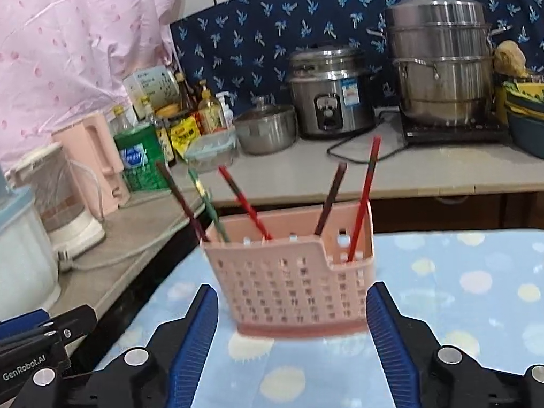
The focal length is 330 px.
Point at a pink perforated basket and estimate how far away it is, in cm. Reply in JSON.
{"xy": [297, 284], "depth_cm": 35.4}
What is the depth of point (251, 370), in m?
0.360
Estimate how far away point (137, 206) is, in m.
0.729
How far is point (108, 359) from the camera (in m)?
0.403
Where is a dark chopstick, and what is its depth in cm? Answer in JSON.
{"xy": [321, 223], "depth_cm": 32.2}
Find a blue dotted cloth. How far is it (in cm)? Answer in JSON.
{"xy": [508, 295], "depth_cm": 35.7}
